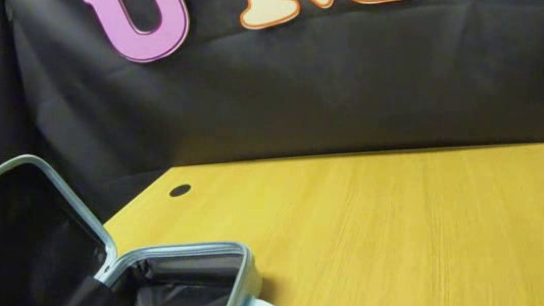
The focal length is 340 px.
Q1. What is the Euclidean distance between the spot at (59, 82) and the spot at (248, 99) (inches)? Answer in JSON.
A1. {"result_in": 22.4}

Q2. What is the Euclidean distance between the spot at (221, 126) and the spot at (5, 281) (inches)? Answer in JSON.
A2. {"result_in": 22.6}

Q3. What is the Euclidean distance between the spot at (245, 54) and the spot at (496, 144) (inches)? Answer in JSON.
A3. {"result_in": 23.2}

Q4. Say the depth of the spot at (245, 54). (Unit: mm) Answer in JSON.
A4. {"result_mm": 656}

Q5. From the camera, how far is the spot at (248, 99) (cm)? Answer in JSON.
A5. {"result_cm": 70.5}

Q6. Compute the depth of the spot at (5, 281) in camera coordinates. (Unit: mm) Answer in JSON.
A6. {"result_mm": 285}

